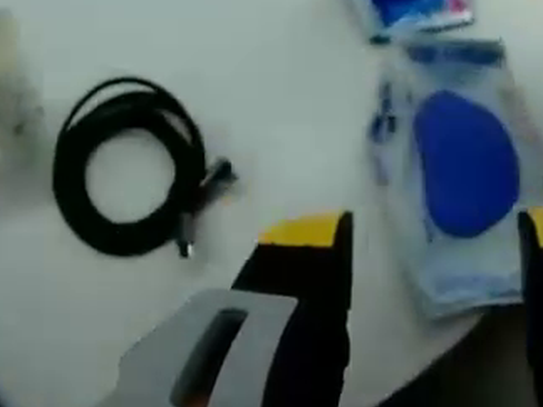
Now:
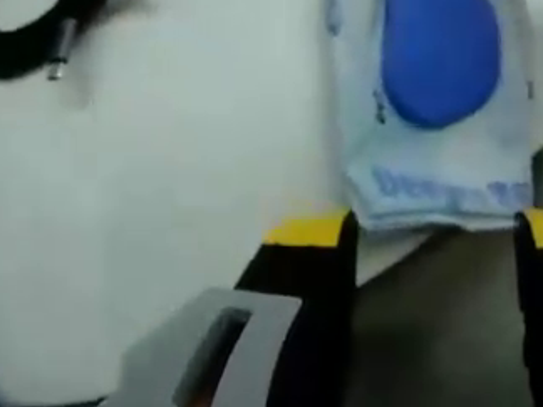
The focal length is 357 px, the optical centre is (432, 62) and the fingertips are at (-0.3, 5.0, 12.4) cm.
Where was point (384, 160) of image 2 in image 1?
[438, 269]
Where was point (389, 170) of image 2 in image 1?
[443, 275]
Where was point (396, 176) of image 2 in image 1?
[449, 278]
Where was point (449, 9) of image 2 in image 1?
[469, 139]
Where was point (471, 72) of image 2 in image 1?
[495, 185]
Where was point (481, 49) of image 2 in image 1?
[500, 164]
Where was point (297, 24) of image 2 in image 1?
[355, 182]
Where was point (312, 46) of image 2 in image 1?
[371, 198]
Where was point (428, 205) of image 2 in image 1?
[473, 294]
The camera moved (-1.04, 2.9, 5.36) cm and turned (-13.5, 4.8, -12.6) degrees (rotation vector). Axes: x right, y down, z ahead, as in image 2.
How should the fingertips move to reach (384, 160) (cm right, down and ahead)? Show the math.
In image 1: (438, 269)
Lens distortion: too large to triangulate
Depth by eye ≈ 14.9 cm
Right of the camera = (x - centre x) × depth / focal length = (384 - 432) × 14.9 / 357 = -2.0 cm
Down from the camera = (y - centre y) × depth / focal length = (160 - 62) × 14.9 / 357 = 4.1 cm
From the fingertips = (right, down, depth) - fingertips = (-2.0, 4.1, 14.9) - (-0.3, 5.0, 12.4) = (-1.7, -0.9, 2.5) cm
Between the fingers? no
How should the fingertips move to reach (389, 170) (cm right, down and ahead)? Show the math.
In image 1: (443, 275)
Lens distortion: too large to triangulate
Depth by eye ≈ 14.5 cm
Right of the camera = (x - centre x) × depth / focal length = (389 - 432) × 14.5 / 357 = -1.7 cm
Down from the camera = (y - centre y) × depth / focal length = (170 - 62) × 14.5 / 357 = 4.4 cm
From the fingertips = (right, down, depth) - fingertips = (-1.7, 4.4, 14.5) - (-0.3, 5.0, 12.4) = (-1.4, -0.6, 2.1) cm
Between the fingers? no
